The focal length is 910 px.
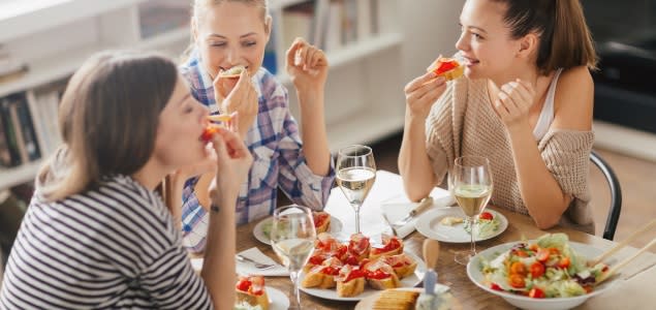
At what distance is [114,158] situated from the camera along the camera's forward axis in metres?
1.56

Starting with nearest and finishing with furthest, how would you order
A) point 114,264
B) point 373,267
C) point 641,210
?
1. point 114,264
2. point 373,267
3. point 641,210

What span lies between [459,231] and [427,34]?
2836 millimetres

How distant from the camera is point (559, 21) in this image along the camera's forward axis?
228cm

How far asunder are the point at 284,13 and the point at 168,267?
9.45ft

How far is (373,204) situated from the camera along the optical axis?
2254mm

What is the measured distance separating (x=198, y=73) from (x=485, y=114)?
0.76 meters

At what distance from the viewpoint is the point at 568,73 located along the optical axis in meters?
2.30

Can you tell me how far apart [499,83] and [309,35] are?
2063mm

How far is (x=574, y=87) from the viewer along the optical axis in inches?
89.4

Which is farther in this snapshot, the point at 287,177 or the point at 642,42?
the point at 642,42

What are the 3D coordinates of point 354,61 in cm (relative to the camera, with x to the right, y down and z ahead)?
(14, -50, 485)

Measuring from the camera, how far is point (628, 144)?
4.66 m

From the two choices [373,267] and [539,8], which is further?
[539,8]

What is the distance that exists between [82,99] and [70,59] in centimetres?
217

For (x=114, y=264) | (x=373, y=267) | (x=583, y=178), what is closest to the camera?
(x=114, y=264)

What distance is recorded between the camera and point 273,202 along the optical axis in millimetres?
2330

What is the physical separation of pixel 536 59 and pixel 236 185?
0.98 metres

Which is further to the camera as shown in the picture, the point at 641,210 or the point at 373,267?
the point at 641,210

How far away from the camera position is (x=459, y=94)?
8.03ft

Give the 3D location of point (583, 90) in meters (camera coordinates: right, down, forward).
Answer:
(0.64, -0.16, 2.27)

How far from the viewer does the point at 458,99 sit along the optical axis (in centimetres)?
245

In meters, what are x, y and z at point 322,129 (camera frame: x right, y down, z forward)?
(-0.01, -0.07, 2.33)
